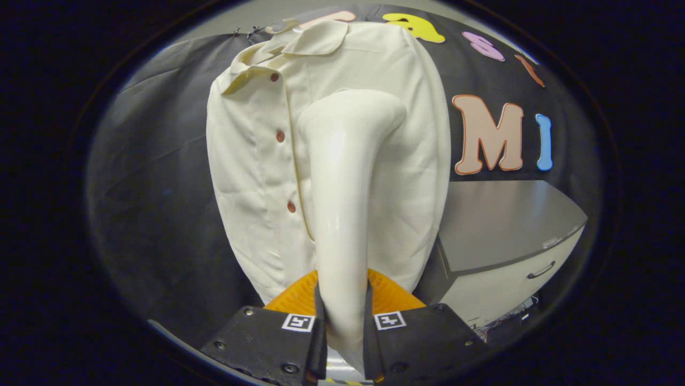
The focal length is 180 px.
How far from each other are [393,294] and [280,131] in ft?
0.718

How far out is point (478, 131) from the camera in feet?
1.359

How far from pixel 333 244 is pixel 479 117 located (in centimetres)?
63.4

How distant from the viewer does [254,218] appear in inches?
9.86

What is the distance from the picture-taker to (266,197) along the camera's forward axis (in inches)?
8.99

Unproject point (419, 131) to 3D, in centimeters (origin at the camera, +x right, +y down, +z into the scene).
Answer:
(7.3, -7.8, 15.2)

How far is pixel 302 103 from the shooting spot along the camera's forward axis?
0.550 feet

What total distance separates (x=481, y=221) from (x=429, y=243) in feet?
0.412

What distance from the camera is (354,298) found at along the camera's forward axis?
9.3 cm

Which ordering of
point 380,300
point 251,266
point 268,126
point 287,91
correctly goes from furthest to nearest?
point 251,266 → point 268,126 → point 287,91 → point 380,300

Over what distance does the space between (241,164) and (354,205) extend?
0.212 meters

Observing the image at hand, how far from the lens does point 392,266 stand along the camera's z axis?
0.204 meters

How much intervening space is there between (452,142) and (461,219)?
37.1 centimetres

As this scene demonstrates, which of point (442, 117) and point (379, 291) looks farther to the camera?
point (442, 117)

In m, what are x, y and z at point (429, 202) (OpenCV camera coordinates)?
(0.089, 0.003, 0.174)

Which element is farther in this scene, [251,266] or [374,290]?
[251,266]

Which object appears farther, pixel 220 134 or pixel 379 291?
pixel 220 134

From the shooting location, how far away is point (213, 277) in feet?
1.274

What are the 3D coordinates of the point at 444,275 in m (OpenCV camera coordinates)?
(0.122, 0.108, 0.175)

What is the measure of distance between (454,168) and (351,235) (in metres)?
0.569

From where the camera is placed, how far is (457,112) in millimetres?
408

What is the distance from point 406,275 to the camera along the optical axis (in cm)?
20.1

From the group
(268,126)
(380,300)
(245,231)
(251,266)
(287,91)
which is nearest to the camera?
(380,300)
